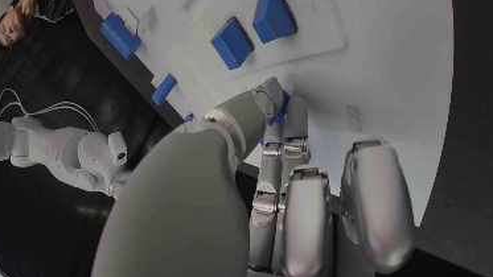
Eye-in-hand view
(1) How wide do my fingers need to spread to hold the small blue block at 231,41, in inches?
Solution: A grasp on the small blue block at 231,41 requires a jaw opening of about 0.8 in.
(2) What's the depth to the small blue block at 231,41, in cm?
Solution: The distance between the lens and the small blue block at 231,41 is 9.7 cm.
